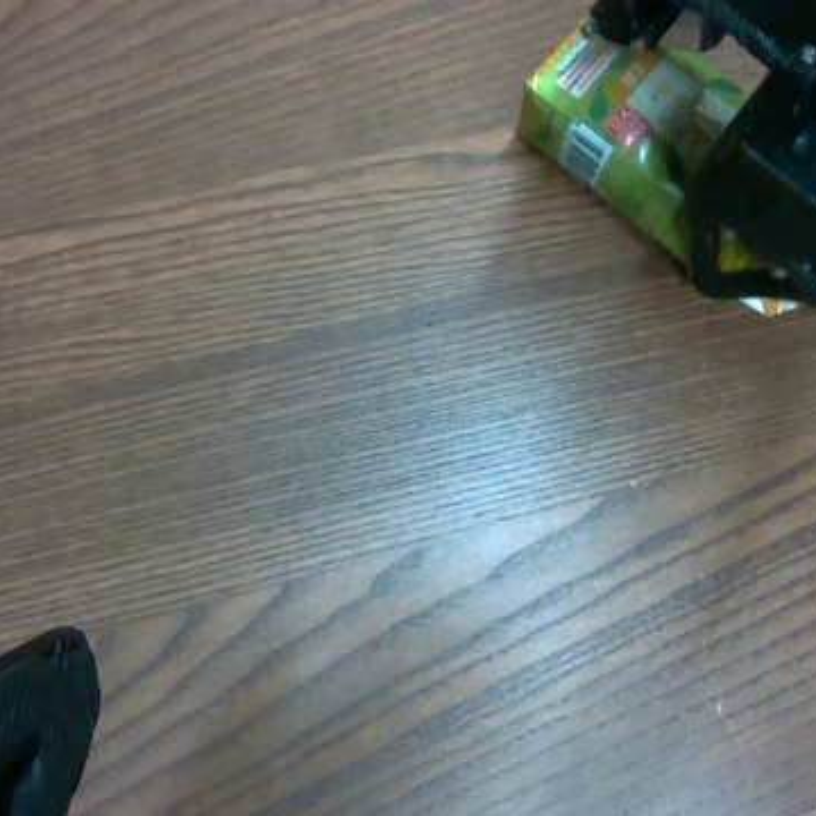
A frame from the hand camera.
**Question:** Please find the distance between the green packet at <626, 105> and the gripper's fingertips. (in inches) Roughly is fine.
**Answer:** Approximately 10in.

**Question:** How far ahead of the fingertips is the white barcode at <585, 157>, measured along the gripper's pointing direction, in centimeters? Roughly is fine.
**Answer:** 23cm from the fingertips.

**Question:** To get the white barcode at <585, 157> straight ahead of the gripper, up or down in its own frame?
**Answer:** Shift up.

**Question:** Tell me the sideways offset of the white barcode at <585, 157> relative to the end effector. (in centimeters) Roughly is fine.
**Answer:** Best guess: 5cm to the right.

